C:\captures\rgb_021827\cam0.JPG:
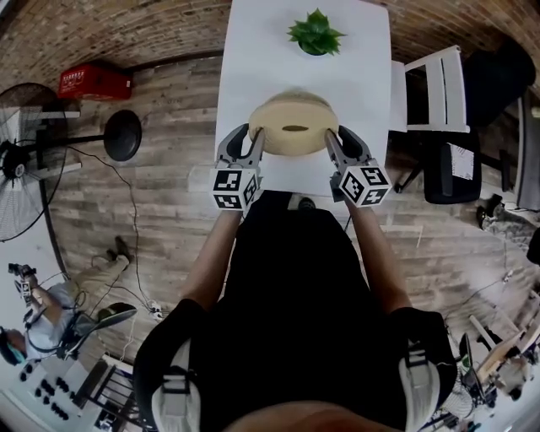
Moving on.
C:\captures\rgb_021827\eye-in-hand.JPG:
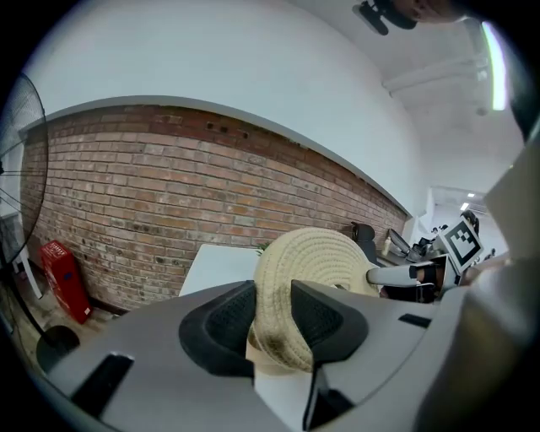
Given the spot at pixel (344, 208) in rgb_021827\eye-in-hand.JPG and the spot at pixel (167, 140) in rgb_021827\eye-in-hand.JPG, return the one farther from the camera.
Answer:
The spot at pixel (344, 208) in rgb_021827\eye-in-hand.JPG, by depth.
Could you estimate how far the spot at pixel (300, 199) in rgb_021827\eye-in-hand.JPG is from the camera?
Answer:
The camera is 82.2 centimetres from the spot at pixel (300, 199) in rgb_021827\eye-in-hand.JPG.
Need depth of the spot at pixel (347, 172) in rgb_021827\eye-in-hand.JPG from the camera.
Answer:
Depth: 93.5 centimetres.
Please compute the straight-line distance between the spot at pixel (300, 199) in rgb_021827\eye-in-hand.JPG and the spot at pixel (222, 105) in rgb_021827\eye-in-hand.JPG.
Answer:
approx 67.8 centimetres
